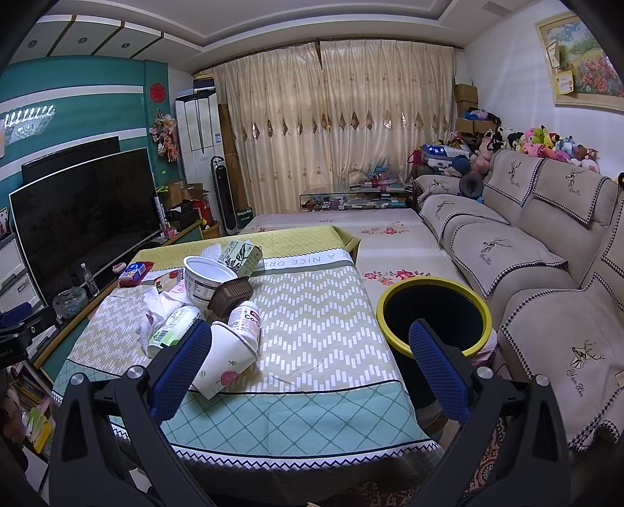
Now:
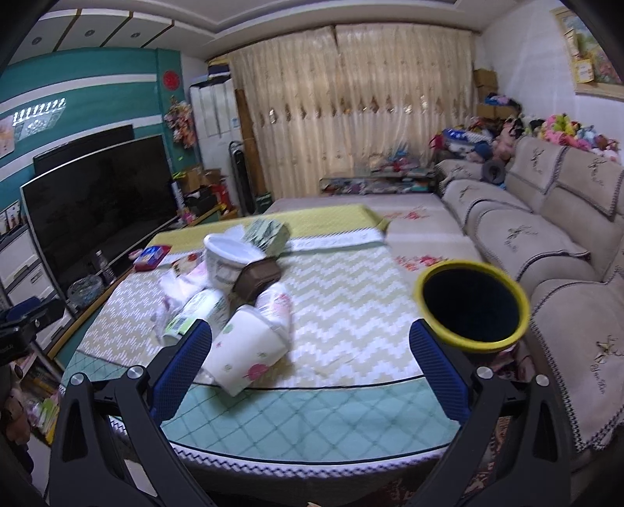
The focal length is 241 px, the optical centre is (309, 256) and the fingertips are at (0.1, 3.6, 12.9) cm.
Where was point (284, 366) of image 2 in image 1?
[252, 374]
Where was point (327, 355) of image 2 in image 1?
[290, 364]
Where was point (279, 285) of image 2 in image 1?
[249, 303]
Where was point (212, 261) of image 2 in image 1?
[190, 280]
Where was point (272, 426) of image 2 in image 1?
[241, 425]
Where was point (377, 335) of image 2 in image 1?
[336, 348]
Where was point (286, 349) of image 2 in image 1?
[255, 359]
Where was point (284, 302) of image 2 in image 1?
[253, 318]
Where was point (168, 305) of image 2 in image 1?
[151, 320]
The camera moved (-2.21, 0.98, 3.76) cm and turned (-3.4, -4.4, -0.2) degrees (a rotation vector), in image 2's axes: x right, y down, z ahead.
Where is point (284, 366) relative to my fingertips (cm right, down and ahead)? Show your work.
Match in image 1: (252, 374)
Lens distortion: too large to triangulate
Estimated depth ~ 24.8 cm
Right of the camera ~ -2.9 cm
Down from the camera ~ 12.4 cm
From the fingertips = (right, down, depth) - fingertips = (-2.9, 12.4, 24.8) - (0.1, 3.6, 12.9) = (-3.0, 8.8, 11.9) cm
Between the fingers? no
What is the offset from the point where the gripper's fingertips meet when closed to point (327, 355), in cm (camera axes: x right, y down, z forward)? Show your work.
Match in image 1: (290, 364)
Lens distortion: too large to triangulate
Estimated depth ~ 25.6 cm
Right of the camera ~ 2.0 cm
Down from the camera ~ 11.2 cm
From the fingertips = (right, down, depth) - fingertips = (2.0, 11.2, 25.6) - (0.1, 3.6, 12.9) = (1.9, 7.6, 12.7) cm
Between the fingers? no
